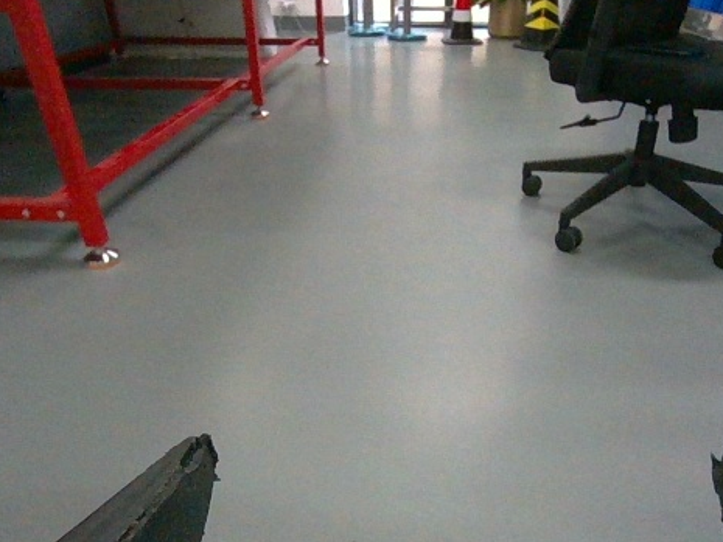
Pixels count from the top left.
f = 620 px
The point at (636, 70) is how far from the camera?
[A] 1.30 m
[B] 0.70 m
A
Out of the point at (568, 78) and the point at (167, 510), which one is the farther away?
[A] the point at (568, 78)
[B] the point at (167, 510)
A
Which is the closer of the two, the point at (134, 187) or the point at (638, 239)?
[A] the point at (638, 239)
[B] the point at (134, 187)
A
